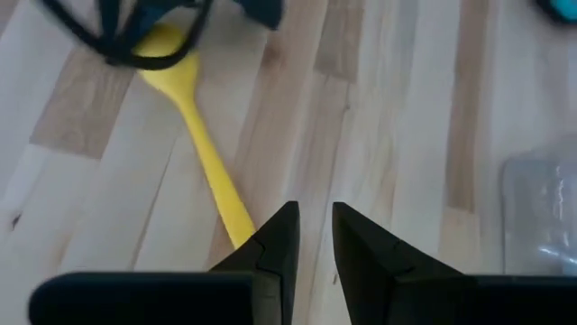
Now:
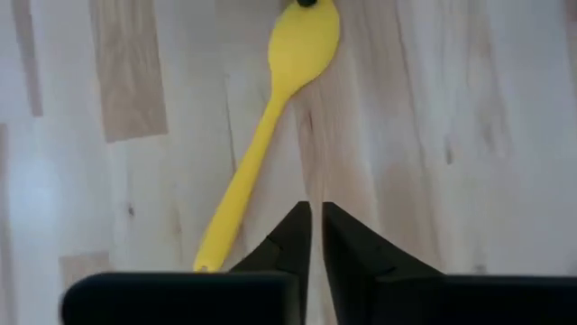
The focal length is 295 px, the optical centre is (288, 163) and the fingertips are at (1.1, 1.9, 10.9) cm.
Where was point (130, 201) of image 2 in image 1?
[21, 210]
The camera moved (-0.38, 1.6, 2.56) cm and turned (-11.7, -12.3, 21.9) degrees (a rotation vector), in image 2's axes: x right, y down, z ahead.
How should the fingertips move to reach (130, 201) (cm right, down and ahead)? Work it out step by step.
Match in image 1: (21, 210)
Lens distortion: small
With the camera's turn undone = (21, 210) rotated by (11.7, 12.3, -21.9) degrees = (143, 217)
Parallax in y = 217 - 201 = 16 px
Pixels from centre = 217 - 163 = 54 px
Depth = (focal length * move down - pixels from centre * move ahead) / parallax = (295 * 1.6 - 54 * 2.56) / 16 = (472 - 138.24) / 16 = 333.76 / 16 = 20.9 cm
Right of the camera = (x - centre x) * depth / focal length = (130 - 288) * 20.9 / 295 = -11.2 cm
Down from the camera = (y - centre y) * depth / focal length = (201 - 163) * 20.9 / 295 = 2.7 cm
Offset = (right, down, depth) - fingertips = (-11.2, 2.7, 20.9) - (1.1, 1.9, 10.9) = (-12.3, 0.8, 10.0) cm
If I closed now, would that point be between the fingertips? no
